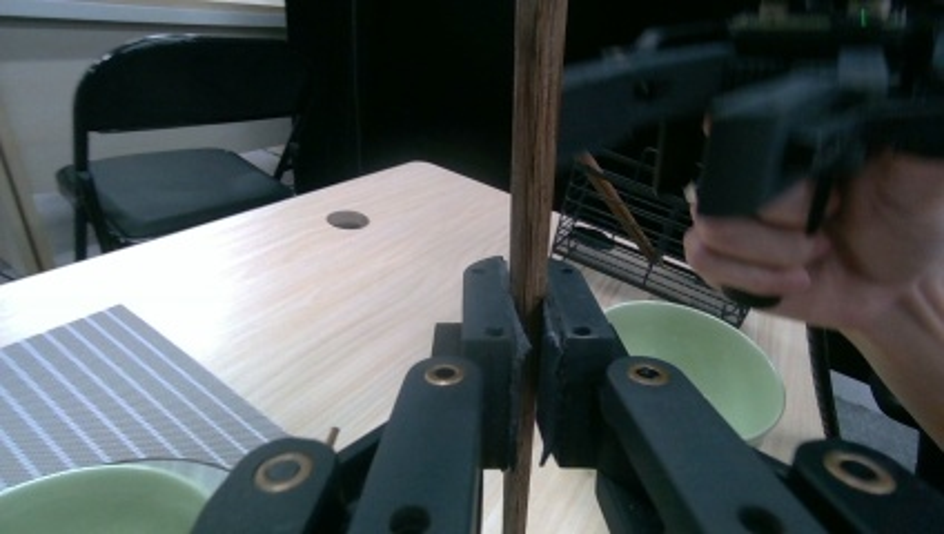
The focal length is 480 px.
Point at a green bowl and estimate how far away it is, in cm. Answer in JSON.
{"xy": [666, 330], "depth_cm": 35.7}
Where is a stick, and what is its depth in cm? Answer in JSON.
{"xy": [533, 263], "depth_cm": 8.0}
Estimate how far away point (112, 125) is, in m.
0.800
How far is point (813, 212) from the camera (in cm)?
17.2
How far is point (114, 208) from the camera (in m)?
0.930
